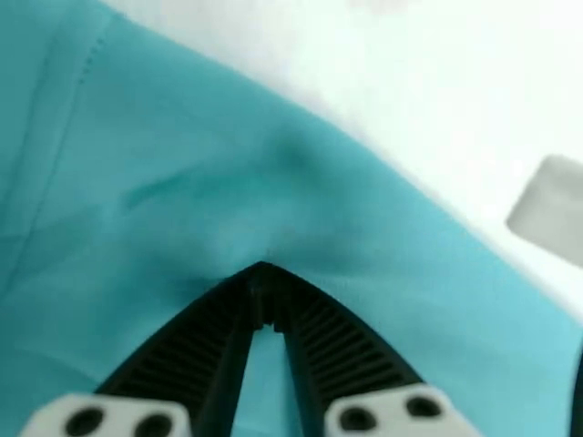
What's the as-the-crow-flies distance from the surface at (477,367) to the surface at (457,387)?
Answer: 1.1 centimetres
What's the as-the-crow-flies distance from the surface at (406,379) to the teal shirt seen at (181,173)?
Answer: 9.0 centimetres
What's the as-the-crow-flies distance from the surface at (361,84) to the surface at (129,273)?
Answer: 10.0 centimetres
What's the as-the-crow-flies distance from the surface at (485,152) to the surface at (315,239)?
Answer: 6.6 centimetres
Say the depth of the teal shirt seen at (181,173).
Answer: 13.4 centimetres
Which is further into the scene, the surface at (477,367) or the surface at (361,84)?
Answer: the surface at (477,367)
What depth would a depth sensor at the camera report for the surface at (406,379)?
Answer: 8.5 centimetres
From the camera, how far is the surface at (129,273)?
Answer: 14.1 centimetres
